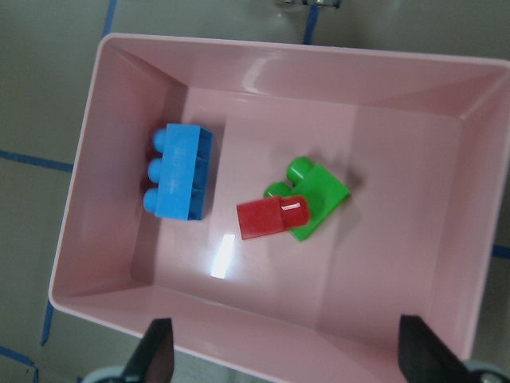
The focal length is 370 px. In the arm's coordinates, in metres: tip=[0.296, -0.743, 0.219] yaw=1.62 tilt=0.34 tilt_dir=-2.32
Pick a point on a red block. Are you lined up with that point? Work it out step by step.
Red block: at (275, 215)
Spot straight below the gripper: (321, 276)
Offset right in the image ≈ -0.030 m
Offset up in the image ≈ 0.057 m
Image right, in the arm's axes = (cos(yaw), sin(yaw)) = (cos(1.62), sin(1.62)) = (-0.049, 0.999)
Image up, in the arm's axes = (-sin(yaw), cos(yaw)) = (-0.999, -0.049)
Move = offset right × image right + offset up × image up = -0.030 × (-0.049, 0.999) + 0.057 × (-0.999, -0.049) = (-0.055, -0.033) m
Goal = tip + move = (0.296, -0.743) + (-0.055, -0.033) = (0.241, -0.776) m
Distance to move = √((-0.055)² + (-0.033)²) = 0.064 m
Lined up (within 0.02 m)? 0.064 ≥ 0.02, so no
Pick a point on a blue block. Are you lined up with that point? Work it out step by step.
Blue block: at (185, 145)
Spot straight below the gripper: (321, 276)
Offset right in the image ≈ -0.128 m
Offset up in the image ≈ 0.132 m
Image right, in the arm's axes = (cos(yaw), sin(yaw)) = (cos(1.62), sin(1.62)) = (-0.049, 0.999)
Image up, in the arm's axes = (-sin(yaw), cos(yaw)) = (-0.999, -0.049)
Move = offset right × image right + offset up × image up = -0.128 × (-0.049, 0.999) + 0.132 × (-0.999, -0.049) = (-0.126, -0.134) m
Goal = tip + move = (0.296, -0.743) + (-0.126, -0.134) = (0.170, -0.877) m
Distance to move = √((-0.126)² + (-0.134)²) = 0.184 m
Lined up (within 0.02 m)? 0.184 ≥ 0.02, so no
